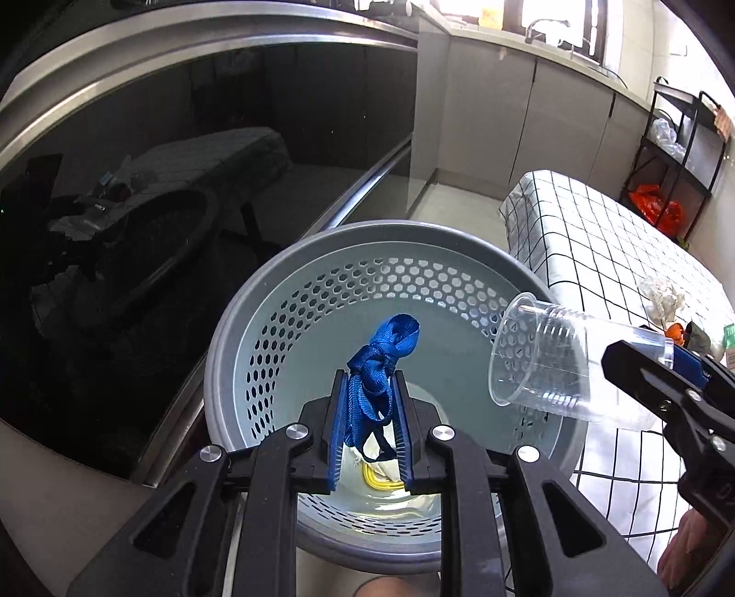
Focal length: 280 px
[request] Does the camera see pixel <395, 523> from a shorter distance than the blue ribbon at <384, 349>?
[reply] no
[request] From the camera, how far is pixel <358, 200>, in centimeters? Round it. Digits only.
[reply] 49
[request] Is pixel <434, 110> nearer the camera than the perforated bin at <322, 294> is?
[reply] no
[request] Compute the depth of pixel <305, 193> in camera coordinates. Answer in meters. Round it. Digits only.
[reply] 0.33
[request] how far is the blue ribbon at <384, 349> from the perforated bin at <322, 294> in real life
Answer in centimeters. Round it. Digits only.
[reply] 16
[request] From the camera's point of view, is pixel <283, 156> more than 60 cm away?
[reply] no
